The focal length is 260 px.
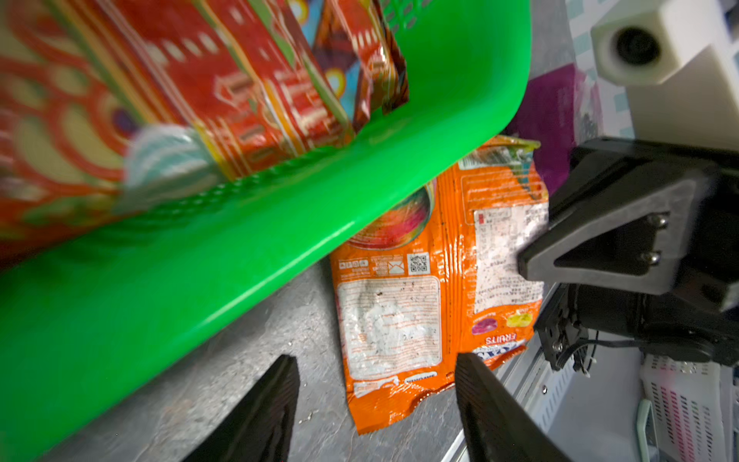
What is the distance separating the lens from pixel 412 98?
0.151 m

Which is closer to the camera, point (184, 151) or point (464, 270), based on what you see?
point (184, 151)

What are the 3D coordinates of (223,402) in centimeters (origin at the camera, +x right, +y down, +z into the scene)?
(-7.4, 8.3, 12.8)

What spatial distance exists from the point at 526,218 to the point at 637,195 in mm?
53

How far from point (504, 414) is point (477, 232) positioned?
91 mm

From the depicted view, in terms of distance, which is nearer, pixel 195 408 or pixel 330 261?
pixel 195 408

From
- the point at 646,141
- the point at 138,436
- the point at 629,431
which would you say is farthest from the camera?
the point at 629,431

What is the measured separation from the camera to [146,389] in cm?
11.3

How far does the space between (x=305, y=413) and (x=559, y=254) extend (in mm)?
168

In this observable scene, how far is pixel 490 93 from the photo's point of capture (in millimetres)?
117

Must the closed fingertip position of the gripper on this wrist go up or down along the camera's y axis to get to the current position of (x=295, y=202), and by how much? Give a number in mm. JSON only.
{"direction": "up", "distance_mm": 55}

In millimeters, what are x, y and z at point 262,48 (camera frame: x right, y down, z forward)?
(-34, -51, 80)

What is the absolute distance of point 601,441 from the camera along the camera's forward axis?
399mm

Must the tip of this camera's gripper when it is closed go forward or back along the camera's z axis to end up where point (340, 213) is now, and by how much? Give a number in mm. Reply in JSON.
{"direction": "back", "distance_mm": 32}

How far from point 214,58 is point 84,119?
0.033 metres

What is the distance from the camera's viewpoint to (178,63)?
0.068 m

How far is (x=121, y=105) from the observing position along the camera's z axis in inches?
2.40

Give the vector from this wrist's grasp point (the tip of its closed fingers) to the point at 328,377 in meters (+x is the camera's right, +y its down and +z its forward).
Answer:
(-0.028, 0.038, 0.065)

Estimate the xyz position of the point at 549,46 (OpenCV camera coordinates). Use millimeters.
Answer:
(258, -244, 376)

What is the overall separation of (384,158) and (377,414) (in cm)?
16.5

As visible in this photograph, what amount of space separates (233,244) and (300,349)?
0.119 meters

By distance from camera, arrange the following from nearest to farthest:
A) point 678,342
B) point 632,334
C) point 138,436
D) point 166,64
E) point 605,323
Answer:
1. point 166,64
2. point 138,436
3. point 678,342
4. point 632,334
5. point 605,323

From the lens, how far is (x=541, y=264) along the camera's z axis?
14.6 cm

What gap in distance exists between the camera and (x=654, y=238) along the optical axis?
5.39 inches

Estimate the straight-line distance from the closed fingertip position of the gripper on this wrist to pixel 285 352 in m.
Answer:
0.073

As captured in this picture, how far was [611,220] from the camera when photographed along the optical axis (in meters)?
0.136
